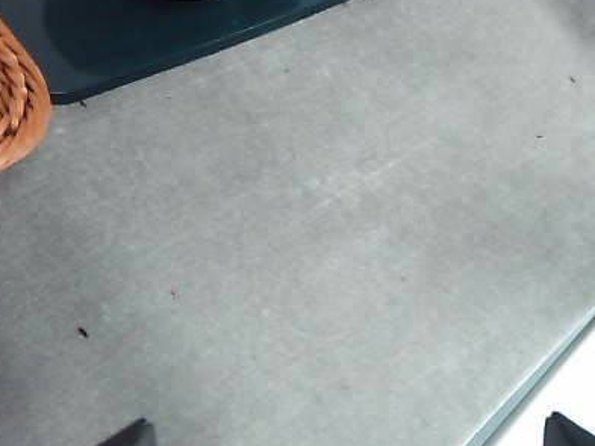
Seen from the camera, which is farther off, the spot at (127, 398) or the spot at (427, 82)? the spot at (427, 82)
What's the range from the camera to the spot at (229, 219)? 14.0 in
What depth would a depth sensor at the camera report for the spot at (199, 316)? 12.8 in
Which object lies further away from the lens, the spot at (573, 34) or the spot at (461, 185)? the spot at (573, 34)
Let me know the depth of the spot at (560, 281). 16.1 in
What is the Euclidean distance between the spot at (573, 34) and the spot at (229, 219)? 13.3 in
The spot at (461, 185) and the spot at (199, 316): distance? 7.4 in
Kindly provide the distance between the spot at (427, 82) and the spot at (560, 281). 6.1 in
